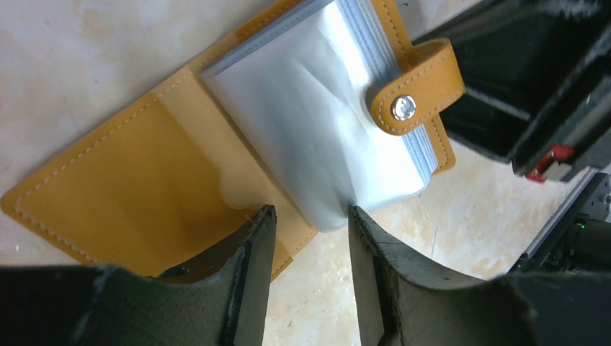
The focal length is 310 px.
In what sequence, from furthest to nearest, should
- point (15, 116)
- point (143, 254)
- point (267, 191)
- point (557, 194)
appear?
point (557, 194)
point (267, 191)
point (143, 254)
point (15, 116)

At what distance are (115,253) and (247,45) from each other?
9.0 centimetres

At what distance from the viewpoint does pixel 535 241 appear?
0.331 m

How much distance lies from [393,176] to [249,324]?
0.085 meters

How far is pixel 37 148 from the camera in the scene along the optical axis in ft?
0.339

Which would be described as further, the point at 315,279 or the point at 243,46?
the point at 315,279

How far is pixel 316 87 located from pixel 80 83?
82mm

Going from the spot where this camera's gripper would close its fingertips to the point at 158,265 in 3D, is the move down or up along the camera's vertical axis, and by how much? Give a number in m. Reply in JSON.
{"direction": "down", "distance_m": 0.017}

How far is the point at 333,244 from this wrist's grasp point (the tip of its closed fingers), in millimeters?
40

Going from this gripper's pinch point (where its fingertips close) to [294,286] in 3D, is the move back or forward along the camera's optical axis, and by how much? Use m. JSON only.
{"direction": "forward", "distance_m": 0.022}

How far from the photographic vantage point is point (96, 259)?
0.365 feet

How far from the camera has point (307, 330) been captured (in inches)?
7.15

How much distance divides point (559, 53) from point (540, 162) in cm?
4.1

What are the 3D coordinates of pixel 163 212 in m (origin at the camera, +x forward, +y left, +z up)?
(0.122, 0.058, -0.015)

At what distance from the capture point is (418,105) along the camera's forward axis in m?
0.116

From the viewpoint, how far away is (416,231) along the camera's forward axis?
0.722ft

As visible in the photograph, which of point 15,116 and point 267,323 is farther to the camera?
point 267,323

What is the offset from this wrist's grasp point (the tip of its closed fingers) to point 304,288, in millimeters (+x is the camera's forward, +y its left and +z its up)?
(26, 4, -46)

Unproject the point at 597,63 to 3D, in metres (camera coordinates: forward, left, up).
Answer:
(0.101, -0.094, 0.036)

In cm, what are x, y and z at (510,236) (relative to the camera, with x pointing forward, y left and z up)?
(29.8, -19.3, -6.1)

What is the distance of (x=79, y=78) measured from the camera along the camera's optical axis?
106mm

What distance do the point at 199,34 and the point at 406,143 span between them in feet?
0.313

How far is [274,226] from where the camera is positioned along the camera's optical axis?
0.139 meters

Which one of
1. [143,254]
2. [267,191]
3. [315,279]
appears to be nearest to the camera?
[143,254]

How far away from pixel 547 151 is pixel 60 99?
0.584 ft

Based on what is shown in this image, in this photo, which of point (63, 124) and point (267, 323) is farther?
point (267, 323)

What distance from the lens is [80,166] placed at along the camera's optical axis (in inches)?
4.15
